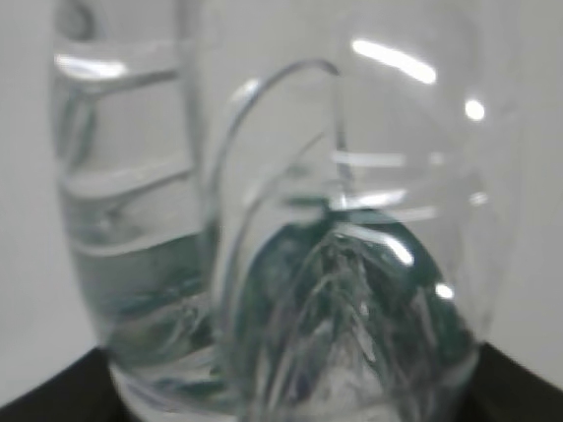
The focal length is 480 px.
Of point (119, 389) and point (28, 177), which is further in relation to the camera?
point (28, 177)

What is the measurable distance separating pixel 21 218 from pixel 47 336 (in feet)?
0.242

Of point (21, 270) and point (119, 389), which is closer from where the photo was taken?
point (119, 389)

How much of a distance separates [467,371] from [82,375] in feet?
0.200

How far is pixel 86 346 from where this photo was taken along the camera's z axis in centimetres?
32.5

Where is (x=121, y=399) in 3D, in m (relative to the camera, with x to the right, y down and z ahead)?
(-0.023, 0.028, 0.073)

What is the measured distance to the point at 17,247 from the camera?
0.268 metres

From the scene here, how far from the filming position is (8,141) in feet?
0.853

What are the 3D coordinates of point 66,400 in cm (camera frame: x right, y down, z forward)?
(-3.1, 2.7, 7.1)

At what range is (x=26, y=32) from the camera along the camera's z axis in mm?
268

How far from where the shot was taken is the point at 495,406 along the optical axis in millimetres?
67

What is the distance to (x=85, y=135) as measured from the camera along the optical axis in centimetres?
29.6

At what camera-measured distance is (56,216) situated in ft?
0.967

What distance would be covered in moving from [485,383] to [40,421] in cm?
6.3

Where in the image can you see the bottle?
(299, 251)

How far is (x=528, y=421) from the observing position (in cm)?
6.3
